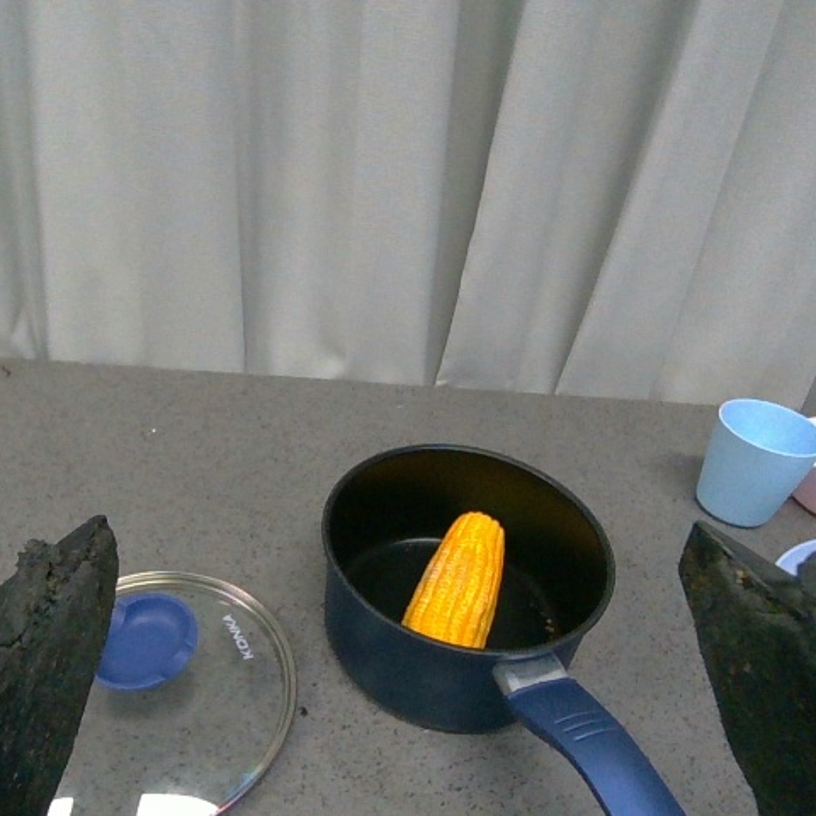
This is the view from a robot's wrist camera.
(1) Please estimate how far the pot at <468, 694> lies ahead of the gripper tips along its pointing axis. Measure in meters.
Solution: ~0.156 meters
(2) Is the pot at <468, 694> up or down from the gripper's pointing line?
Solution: down
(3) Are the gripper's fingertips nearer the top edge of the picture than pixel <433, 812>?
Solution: yes
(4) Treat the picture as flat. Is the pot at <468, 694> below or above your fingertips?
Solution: below
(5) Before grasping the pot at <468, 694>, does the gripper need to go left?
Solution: no
